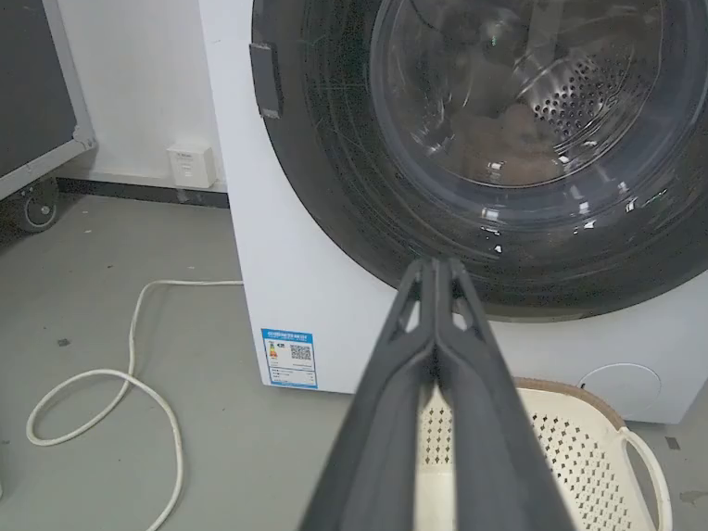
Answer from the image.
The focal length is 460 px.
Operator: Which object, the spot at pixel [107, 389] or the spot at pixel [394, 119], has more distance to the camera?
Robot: the spot at pixel [107, 389]
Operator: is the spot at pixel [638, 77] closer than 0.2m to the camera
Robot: no
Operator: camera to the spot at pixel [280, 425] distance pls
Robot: 0.675m
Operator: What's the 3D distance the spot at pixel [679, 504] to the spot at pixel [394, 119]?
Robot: 0.601m
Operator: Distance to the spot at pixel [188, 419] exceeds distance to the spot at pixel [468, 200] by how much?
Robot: 0.218m
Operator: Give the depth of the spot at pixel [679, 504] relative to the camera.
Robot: 0.525m
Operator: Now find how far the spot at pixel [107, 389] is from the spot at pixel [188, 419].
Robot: 0.149m
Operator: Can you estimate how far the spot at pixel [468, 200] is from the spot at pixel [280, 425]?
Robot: 0.418m
